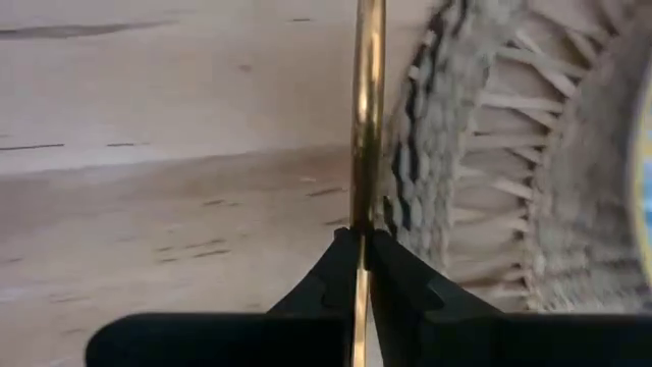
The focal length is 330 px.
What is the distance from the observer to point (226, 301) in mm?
134

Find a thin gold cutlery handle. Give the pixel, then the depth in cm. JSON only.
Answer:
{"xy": [366, 112], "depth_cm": 9.9}

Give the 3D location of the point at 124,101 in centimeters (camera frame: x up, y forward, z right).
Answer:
(3.0, 11.7, -7.2)

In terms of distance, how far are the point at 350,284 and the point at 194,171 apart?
0.082m

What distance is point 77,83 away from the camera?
11.4 centimetres

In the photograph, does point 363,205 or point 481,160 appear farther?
point 481,160

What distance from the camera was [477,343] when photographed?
1.59 inches

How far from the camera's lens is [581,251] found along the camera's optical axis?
14.0 centimetres

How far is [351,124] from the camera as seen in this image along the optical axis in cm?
12.5

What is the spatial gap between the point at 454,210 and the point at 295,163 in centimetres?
6.6

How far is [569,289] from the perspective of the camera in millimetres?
143

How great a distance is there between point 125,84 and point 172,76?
0.054ft

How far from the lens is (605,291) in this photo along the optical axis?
145mm

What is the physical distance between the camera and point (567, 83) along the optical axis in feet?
0.412

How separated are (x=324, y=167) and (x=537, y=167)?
8.6 centimetres

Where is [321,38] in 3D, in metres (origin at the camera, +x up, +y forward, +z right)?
(0.053, 0.118, -0.002)

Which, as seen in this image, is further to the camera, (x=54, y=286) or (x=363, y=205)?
(x=54, y=286)
